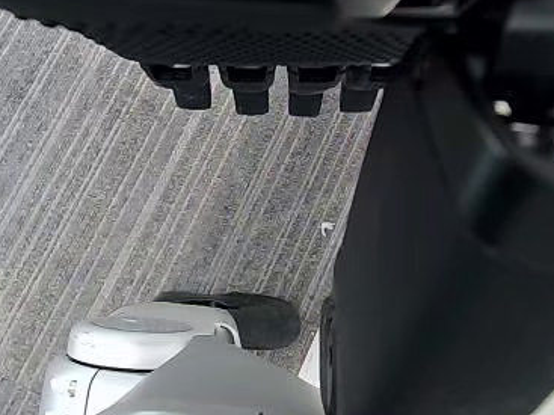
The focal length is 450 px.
(1) What's the depth to point [219, 127]?
Solution: approximately 61.2cm
(2) Camera-wise, point [151, 282] or point [432, 414], which is closer?
Solution: point [432, 414]
(3) What's the distance from my viewpoint to point [50, 295]?
Solution: approximately 57.4cm
(4) How far into the scene is point [177, 122], counting from the camera?
Solution: approximately 60.5cm
